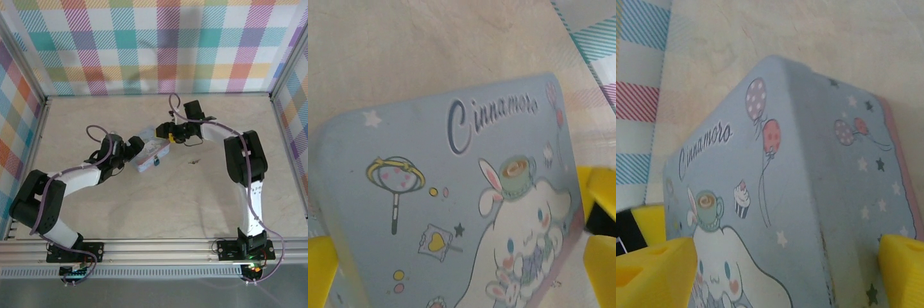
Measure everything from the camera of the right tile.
How far must the fingertips go to be at the tin at column 791, row 180, in cm? 3
